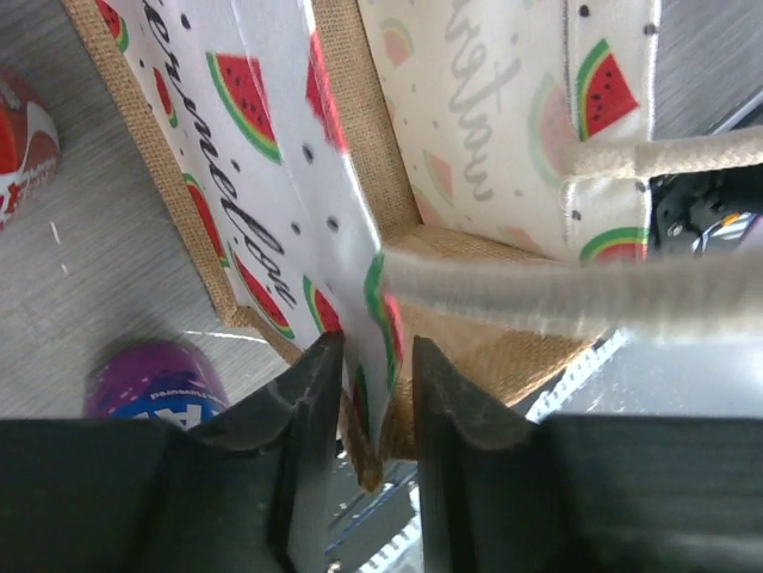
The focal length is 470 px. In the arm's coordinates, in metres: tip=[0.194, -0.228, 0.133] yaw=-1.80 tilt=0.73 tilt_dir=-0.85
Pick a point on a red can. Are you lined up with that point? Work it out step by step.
Red can: at (30, 154)
Spot straight below the gripper: (269, 257)
Gap right in the image ~ -0.087 m
Gap up in the image ~ 0.057 m
Image right, in the arm's axes = (cos(yaw), sin(yaw)) = (cos(-1.80), sin(-1.80)) = (-0.227, -0.974)
Image up, in the arm's axes = (-sin(yaw), cos(yaw)) = (0.974, -0.227)
Move = gap right * image right + gap up * image up = -0.087 * (-0.227, -0.974) + 0.057 * (0.974, -0.227) = (0.075, 0.072) m
Target = tip + move = (0.194, -0.228) + (0.075, 0.072) = (0.269, -0.156) m
Length of the move = sqrt(0.075**2 + 0.072**2) = 0.104 m
Lined up (within 0.02 m)? 0.104 >= 0.02, so no
